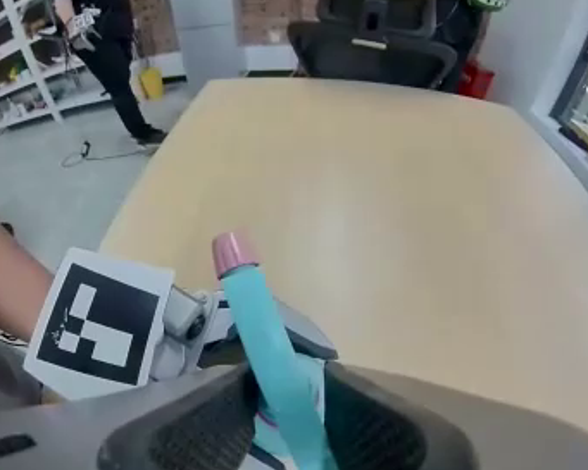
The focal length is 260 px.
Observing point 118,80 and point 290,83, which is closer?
point 290,83

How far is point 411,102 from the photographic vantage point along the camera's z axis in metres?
0.62

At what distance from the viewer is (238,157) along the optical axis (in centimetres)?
46.3

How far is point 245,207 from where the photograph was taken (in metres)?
0.39

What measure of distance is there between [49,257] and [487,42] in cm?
403.2

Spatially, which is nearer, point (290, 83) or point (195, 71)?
point (290, 83)

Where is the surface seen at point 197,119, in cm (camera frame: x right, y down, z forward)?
(-22.1, -26.6, 55.0)

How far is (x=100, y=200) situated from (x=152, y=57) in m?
2.01

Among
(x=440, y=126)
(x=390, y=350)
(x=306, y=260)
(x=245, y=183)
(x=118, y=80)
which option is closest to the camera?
(x=390, y=350)

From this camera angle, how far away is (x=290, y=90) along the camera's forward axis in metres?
0.63

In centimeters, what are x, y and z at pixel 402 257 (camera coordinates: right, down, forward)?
(14.9, 3.1, 34.2)

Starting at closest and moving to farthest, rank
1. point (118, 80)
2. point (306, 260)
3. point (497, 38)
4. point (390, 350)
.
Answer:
point (390, 350) < point (306, 260) < point (118, 80) < point (497, 38)

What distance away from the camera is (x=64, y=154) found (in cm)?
175.3

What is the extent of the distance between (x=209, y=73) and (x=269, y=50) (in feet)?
2.49

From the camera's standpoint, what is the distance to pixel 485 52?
1991 millimetres

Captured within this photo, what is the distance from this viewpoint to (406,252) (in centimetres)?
34.7

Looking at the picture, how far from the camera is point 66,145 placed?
1832mm

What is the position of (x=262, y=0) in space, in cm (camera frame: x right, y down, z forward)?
(-29.4, -227.9, 202.1)

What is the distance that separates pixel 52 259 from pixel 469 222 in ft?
6.04

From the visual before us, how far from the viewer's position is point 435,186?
16.81 inches

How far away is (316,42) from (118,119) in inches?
90.24

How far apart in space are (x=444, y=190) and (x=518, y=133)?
0.45m

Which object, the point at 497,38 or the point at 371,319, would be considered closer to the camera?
the point at 371,319
